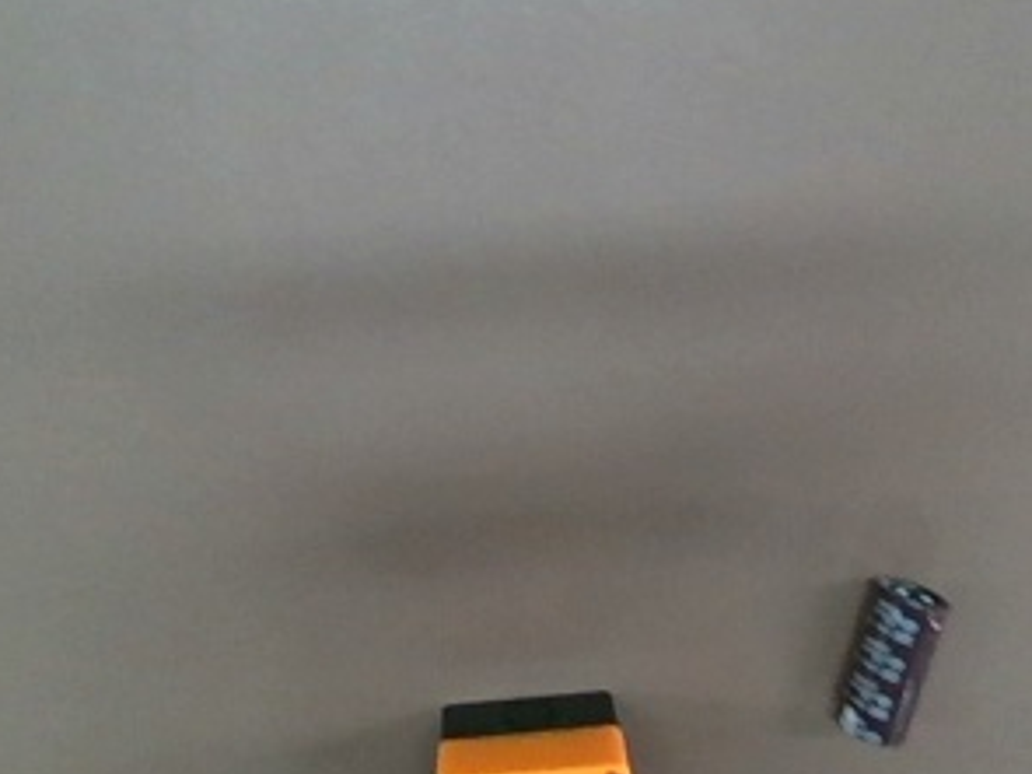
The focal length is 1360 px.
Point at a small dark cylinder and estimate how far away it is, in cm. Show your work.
Pixel: (890, 656)
Endpoints: (861, 739), (913, 582)
Size in pixels = √((913 − 861)² + (739 − 582)²) = 165 px
True size ≈ 6.6 cm
Distance = focal length × true size / size in pixels = 1360 × 6.6 / 165 = 54.4 cm
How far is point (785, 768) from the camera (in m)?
0.570
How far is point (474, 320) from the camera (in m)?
0.524
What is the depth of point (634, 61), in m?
0.506
